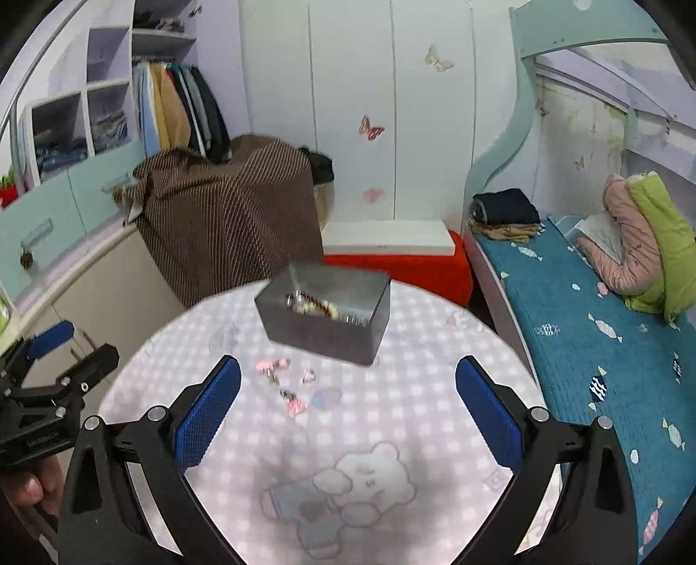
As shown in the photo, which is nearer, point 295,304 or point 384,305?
point 384,305

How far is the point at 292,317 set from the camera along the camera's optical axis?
0.288 meters

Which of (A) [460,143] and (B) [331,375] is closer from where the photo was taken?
(B) [331,375]

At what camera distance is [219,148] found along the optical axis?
106.4cm

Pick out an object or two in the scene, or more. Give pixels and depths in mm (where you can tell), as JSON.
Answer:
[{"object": "blue cover", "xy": [587, 330]}, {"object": "white board", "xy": [391, 252], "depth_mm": 1173}, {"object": "box", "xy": [324, 320], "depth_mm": 272}]

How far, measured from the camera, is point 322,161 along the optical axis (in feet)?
3.671

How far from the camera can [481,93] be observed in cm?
93.1

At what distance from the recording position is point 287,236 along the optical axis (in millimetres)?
876

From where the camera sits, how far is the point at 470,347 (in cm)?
29.8

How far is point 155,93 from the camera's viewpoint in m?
0.643

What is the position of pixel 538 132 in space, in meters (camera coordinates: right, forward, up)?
(0.984, 0.960, 0.779)

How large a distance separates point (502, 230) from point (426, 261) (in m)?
0.385

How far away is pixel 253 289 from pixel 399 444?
331 mm

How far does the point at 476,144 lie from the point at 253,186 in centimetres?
107.0

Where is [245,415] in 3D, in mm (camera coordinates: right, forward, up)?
(-108, 247, -141)

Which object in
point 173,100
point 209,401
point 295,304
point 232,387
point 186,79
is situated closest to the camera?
point 209,401

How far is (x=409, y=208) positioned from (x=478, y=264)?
477 millimetres

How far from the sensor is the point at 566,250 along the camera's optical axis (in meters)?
0.968
